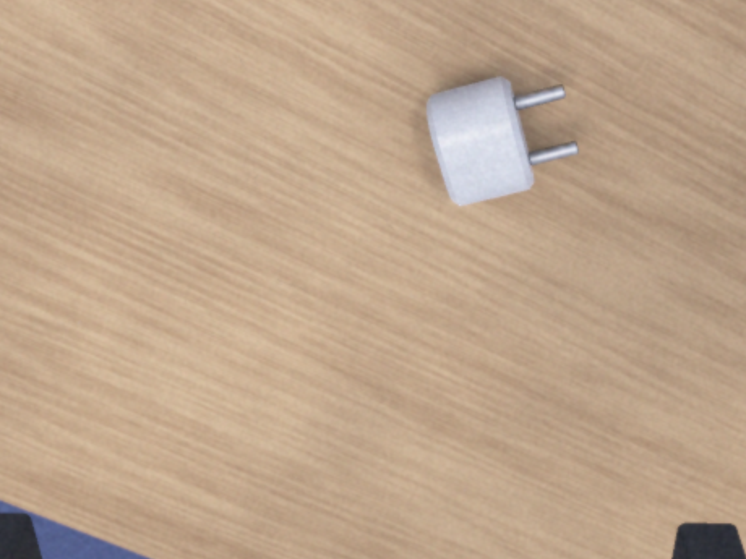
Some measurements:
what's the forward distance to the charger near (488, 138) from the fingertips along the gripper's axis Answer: roughly 6.6 in
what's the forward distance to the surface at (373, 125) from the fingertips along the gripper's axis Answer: roughly 7.6 in
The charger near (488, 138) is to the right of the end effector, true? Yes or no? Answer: yes
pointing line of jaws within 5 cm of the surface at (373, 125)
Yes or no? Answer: yes
